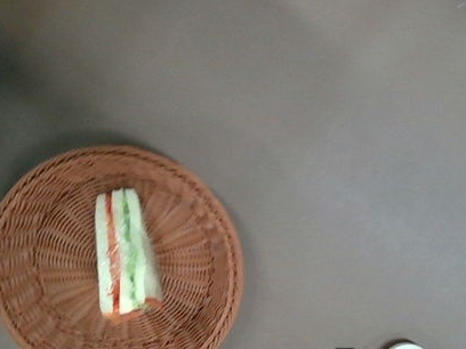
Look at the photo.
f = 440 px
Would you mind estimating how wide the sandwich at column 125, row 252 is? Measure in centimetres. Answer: 5.6 centimetres
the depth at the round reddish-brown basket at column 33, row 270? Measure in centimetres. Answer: 53.8 centimetres
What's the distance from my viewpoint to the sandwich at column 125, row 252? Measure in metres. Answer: 0.461 metres
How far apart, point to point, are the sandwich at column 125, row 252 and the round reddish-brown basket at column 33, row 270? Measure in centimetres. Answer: 16.0 centimetres
